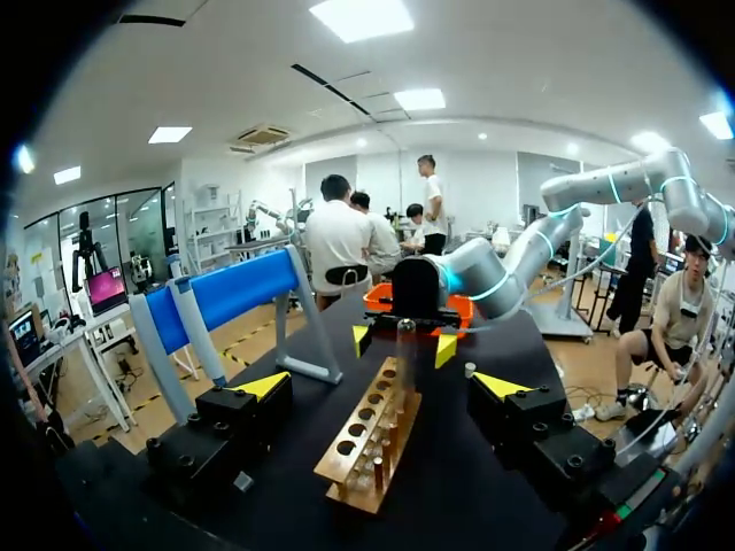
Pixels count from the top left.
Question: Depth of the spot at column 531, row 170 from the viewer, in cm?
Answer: 414.5 centimeters

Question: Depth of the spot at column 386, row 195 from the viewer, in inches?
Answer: 213.0 inches

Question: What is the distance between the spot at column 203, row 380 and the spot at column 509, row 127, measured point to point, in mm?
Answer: 4925 millimeters

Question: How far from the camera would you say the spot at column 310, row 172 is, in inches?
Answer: 233.6 inches

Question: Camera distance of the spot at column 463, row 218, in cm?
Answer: 495.9 centimeters

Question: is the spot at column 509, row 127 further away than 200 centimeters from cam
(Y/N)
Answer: Y

